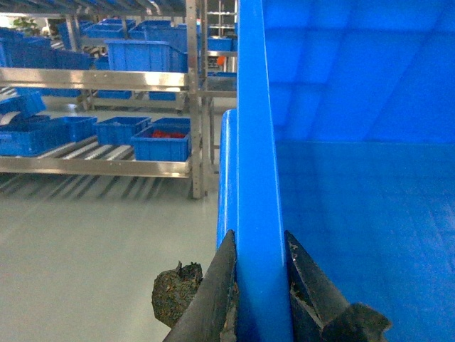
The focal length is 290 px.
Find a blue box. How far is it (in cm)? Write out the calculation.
Location: (149, 149)
Endpoints: (131, 142), (190, 142)
Span in pixels = 190 - 131 = 59 px
True span ~ 35.0 cm
Distance = focal length * true span / span in pixels = 290 * 35.0 / 59 = 172.0 cm
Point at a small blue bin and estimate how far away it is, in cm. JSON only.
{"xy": [21, 139], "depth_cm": 182.9}
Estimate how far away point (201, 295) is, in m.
0.070
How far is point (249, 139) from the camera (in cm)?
11.2
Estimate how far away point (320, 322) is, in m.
0.067
